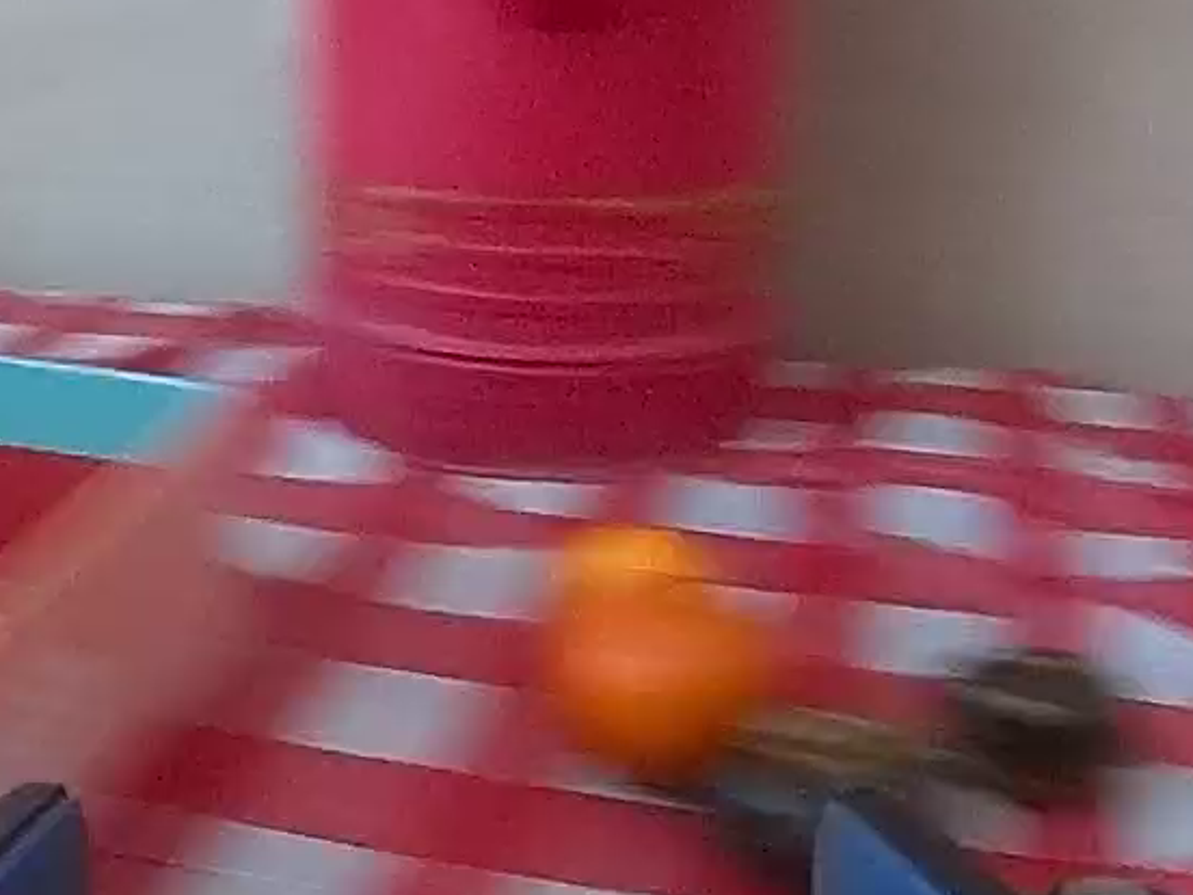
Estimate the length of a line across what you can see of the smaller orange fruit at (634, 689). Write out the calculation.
Physical size ~ 3.9 cm
Endpoints: (582, 749), (719, 593)
Size in the image = sqrt((719 - 582)**2 + (749 - 593)**2) = 208 px
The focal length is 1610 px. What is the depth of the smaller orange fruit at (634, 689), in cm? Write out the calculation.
Depth = focal length * physical size / size in the image = 1610 * 3.9 / 208 = 30.2 cm
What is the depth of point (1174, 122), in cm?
50.3
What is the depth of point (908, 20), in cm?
51.9
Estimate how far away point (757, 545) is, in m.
0.401
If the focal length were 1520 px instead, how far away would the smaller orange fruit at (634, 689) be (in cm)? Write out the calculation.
Depth = focal length * physical size / size in the image = 1520 * 3.9 / 208 = 28.5 cm
